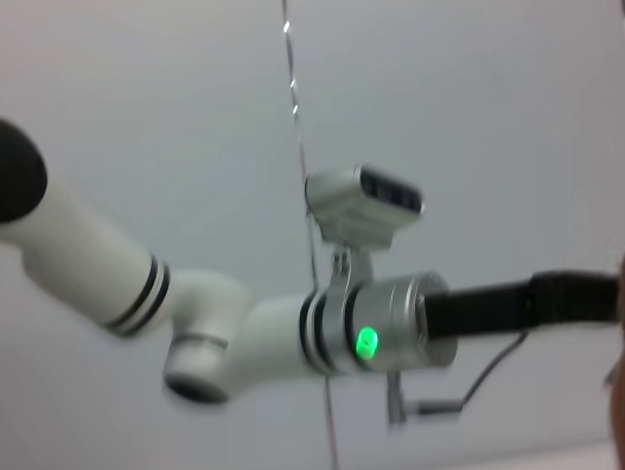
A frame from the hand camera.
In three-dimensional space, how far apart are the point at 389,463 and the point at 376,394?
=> About 3.0 inches
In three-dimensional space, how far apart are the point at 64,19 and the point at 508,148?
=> About 20.8 inches
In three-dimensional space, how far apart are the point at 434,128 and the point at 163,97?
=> About 12.4 inches
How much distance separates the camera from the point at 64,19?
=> About 31.0 inches
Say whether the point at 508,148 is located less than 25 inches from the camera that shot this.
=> No
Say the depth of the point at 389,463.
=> About 32.3 inches
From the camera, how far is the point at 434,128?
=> About 33.3 inches
